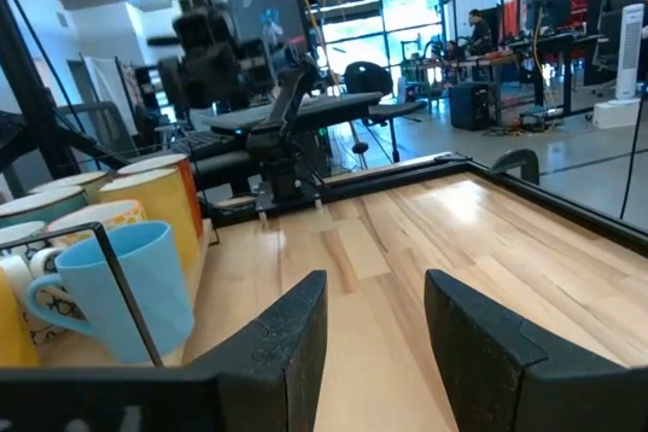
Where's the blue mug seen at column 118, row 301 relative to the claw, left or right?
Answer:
left
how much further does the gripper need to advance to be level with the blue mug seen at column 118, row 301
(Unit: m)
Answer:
0.147
